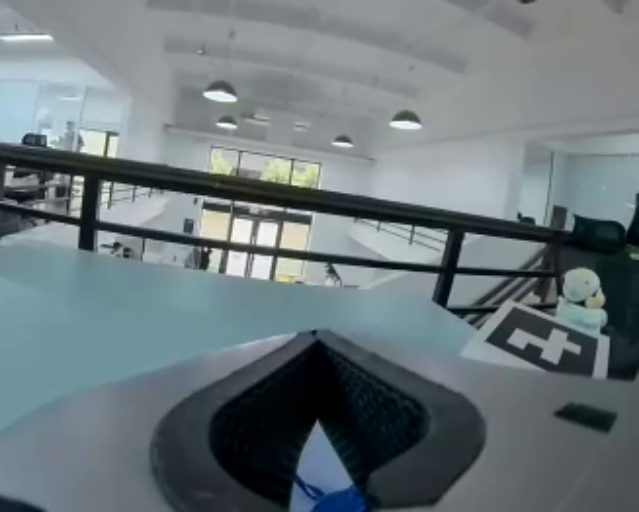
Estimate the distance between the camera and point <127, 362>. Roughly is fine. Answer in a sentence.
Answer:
The range from the camera to point <127, 362> is 0.3 m.
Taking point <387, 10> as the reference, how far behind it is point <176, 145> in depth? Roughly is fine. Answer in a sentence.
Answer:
Taking point <387, 10> as the reference, point <176, 145> is farther away by 2.5 m.
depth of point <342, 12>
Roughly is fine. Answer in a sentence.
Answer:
The depth at point <342, 12> is 3.4 m.
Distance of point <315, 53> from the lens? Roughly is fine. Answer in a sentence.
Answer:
Relative to the camera, point <315, 53> sits at a depth of 4.5 m.
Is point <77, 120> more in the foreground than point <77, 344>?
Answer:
no
